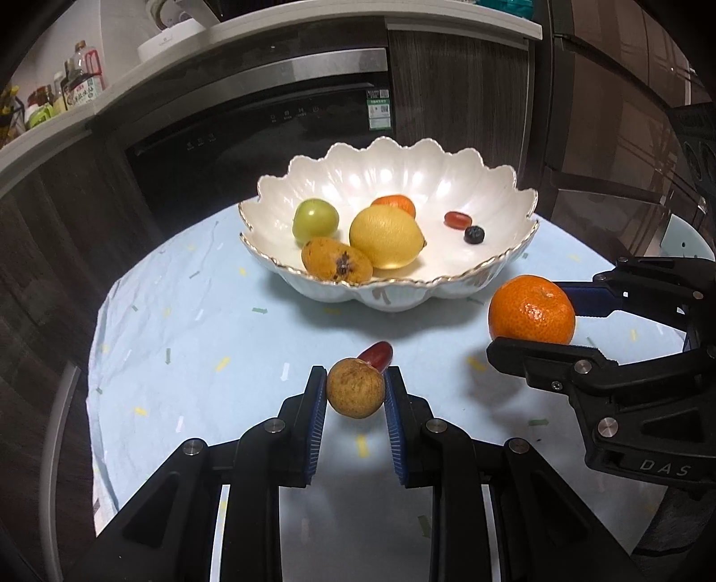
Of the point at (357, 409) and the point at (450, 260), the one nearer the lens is the point at (357, 409).
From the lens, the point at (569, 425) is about 0.13 m away.
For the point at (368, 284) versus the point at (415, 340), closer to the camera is the point at (368, 284).
